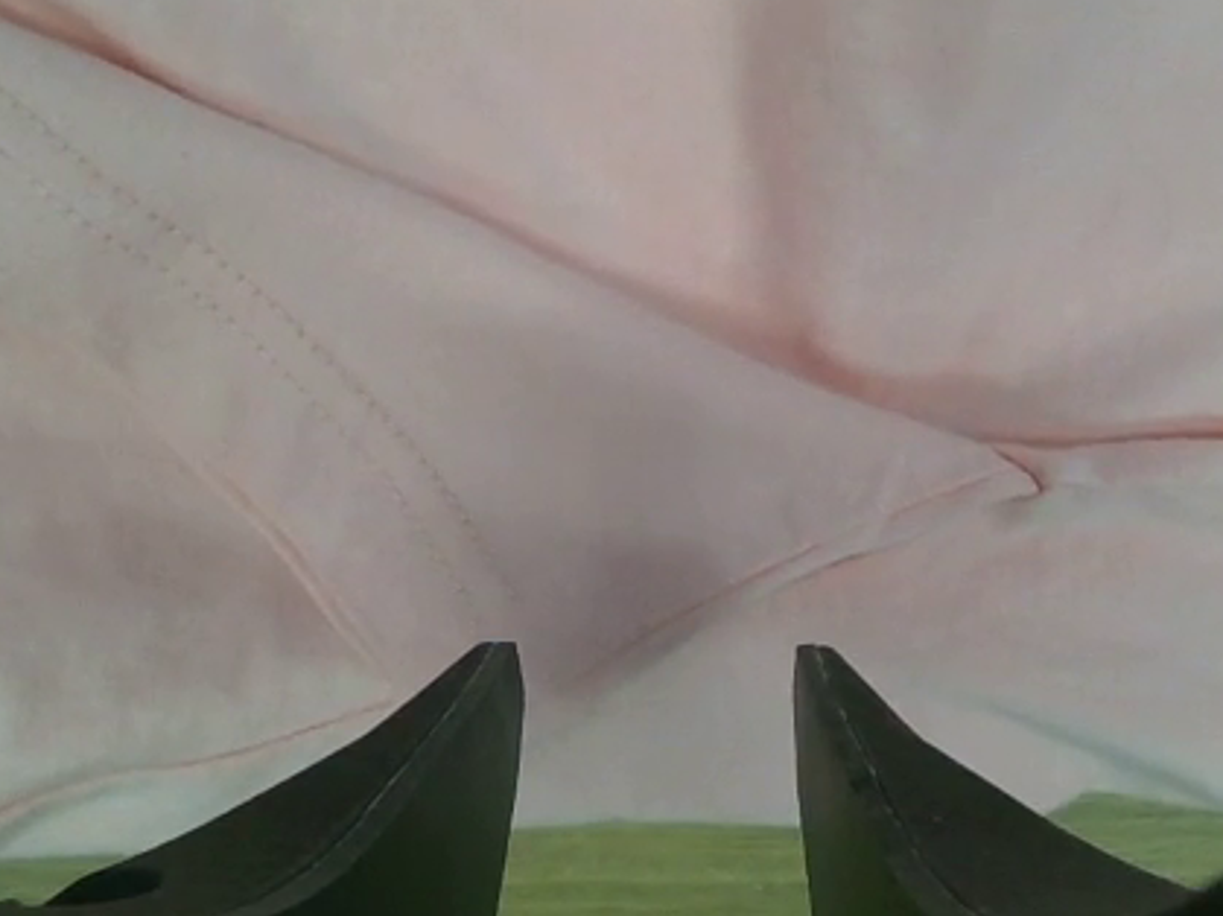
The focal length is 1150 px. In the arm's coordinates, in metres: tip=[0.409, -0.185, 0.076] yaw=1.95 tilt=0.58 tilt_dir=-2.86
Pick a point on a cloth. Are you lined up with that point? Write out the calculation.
Cloth: at (1017, 258)
Where the gripper would land: (646, 540)
Offset right in the picture ~ 0.060 m
Offset up in the picture ~ 0.049 m
Picture right, in the arm's axes = (cos(yaw), sin(yaw)) = (cos(1.95), sin(1.95)) = (-0.370, 0.929)
Picture up, in the arm's axes = (-sin(yaw), cos(yaw)) = (-0.929, -0.370)
Move = offset right * picture right + offset up * picture up = 0.060 * (-0.370, 0.929) + 0.049 * (-0.929, -0.370) = (-0.068, 0.038) m
Target = tip + move = (0.409, -0.185) + (-0.068, 0.038) = (0.341, -0.147) m
Distance to move = sqrt((-0.068)**2 + 0.038**2) = 0.078 m
Lined up (within 0.02 m)? 0.078 >= 0.02, so no
